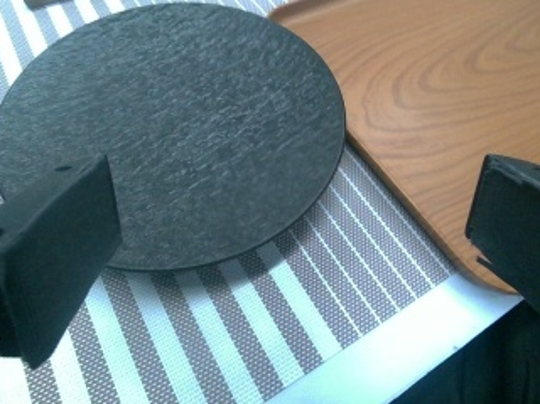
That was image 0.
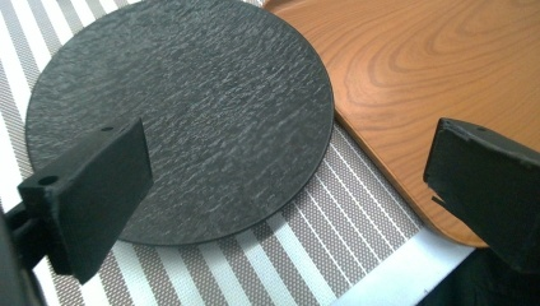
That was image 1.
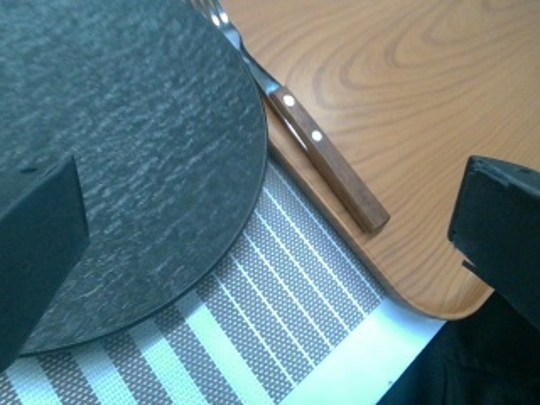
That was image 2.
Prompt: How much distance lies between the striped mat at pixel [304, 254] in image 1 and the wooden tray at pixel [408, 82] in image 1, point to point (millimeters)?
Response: 170 millimeters

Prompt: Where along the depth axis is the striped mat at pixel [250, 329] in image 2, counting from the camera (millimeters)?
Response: 169 millimeters

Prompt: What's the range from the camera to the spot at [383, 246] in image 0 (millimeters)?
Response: 209 millimeters

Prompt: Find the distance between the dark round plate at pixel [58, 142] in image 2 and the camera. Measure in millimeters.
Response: 169 millimeters

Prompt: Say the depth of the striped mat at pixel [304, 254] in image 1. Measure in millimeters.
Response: 176 millimeters

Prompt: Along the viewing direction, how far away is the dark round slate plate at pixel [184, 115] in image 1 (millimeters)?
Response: 200 millimeters

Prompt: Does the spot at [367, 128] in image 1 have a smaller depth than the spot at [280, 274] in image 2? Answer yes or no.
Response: no

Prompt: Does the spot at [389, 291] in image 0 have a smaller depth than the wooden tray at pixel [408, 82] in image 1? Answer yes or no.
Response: yes

